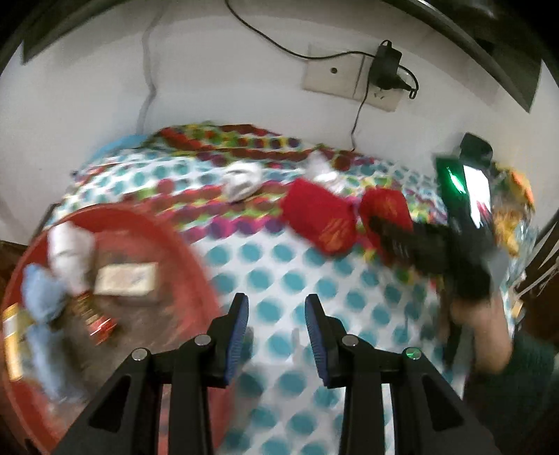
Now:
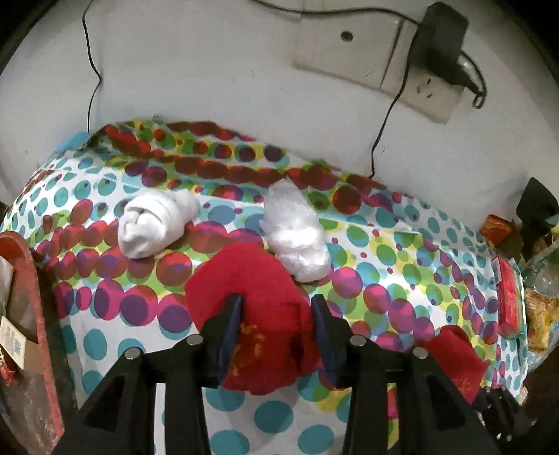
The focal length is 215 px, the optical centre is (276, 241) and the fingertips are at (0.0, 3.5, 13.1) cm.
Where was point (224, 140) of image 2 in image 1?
[260, 136]
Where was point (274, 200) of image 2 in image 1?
[312, 160]
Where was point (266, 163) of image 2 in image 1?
[289, 148]
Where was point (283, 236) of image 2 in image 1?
[319, 178]
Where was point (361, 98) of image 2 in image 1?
[342, 104]
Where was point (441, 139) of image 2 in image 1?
[392, 120]
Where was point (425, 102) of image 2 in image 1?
[380, 101]
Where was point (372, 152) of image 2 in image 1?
[352, 135]
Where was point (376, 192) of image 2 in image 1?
[358, 158]
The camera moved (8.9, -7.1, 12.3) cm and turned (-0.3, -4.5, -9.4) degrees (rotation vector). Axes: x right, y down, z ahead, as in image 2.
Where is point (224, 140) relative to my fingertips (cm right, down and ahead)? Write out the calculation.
Match in image 1: (260, 136)
Lens distortion: too large to triangulate
Estimated depth ≈ 22.2 cm
Right of the camera ≈ -5.9 cm
Down from the camera ≈ -11.5 cm
Offset = (right, down, depth) - fingertips = (-5.9, -11.5, 22.2) - (0.0, 3.5, 13.1) = (-5.9, -15.0, 9.1) cm
Between the fingers? no
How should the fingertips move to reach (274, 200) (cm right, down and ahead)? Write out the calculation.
Match in image 1: (312, 160)
Lens distortion: too large to triangulate
Estimated depth ≈ 14.4 cm
Right of the camera = (x - centre x) * depth / focal length = (274 - 276) * 14.4 / 215 = -0.1 cm
Down from the camera = (y - centre y) * depth / focal length = (200 - 241) * 14.4 / 215 = -2.7 cm
Offset = (right, down, depth) - fingertips = (-0.1, -2.7, 14.4) - (0.0, 3.5, 13.1) = (-0.1, -6.2, 1.3) cm
Between the fingers? no
